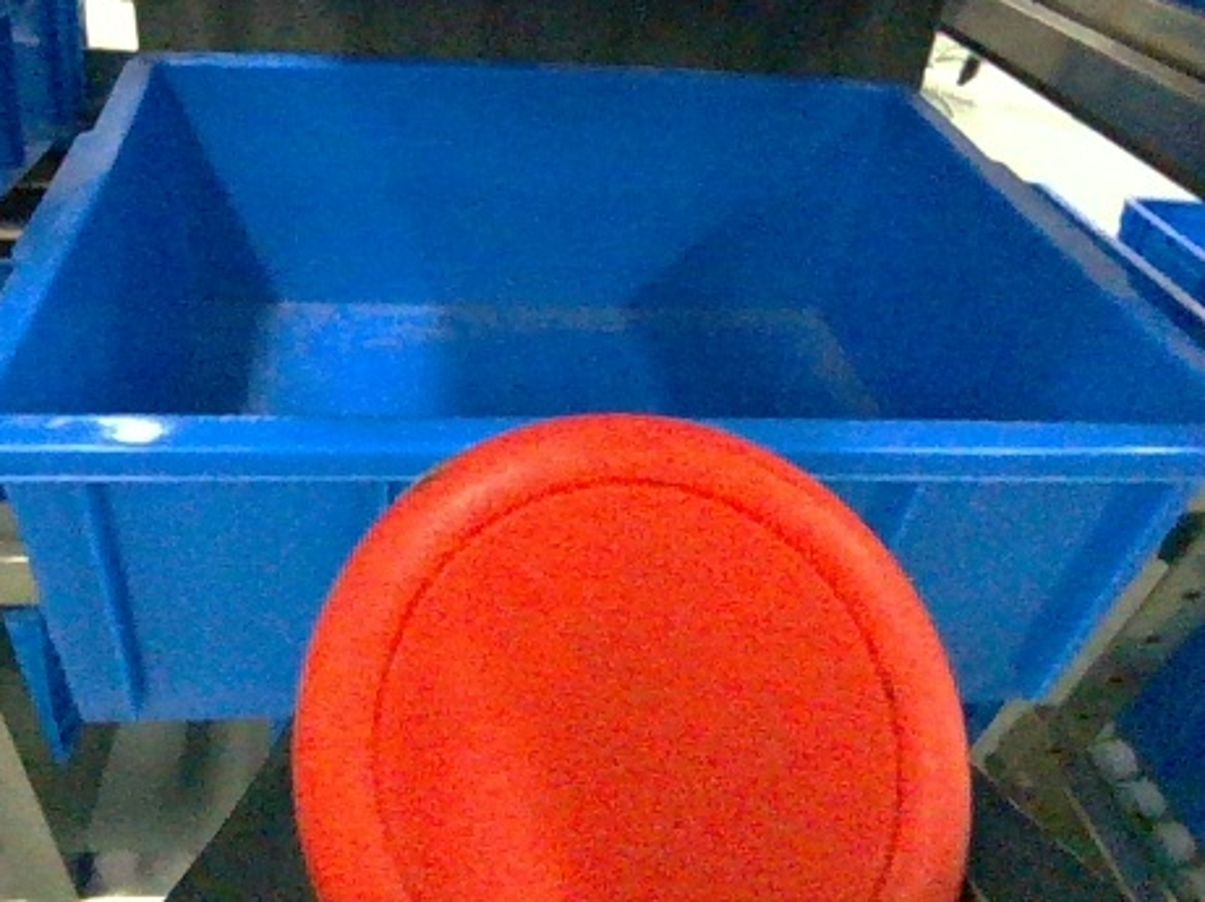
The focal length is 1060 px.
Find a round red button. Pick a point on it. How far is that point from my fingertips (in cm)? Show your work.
Where the fingertips would meet: at (570, 581), depth ≈ 10.0 cm
Round red button: at (636, 696), depth ≈ 6.6 cm
Ahead = object depth − fingertip depth = 6.6 − 10.0 = -3.4 cm
Right of the fingertips ≈ 0.1 cm
Down from the fingertips ≈ 0.0 cm
Distance = √(ahead² + right² + down²) = √((-3.4)² + 0.1² + 0.0²) = 3.4 cm
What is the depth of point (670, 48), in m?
0.640
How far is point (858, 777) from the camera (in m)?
0.065
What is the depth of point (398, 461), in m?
0.333
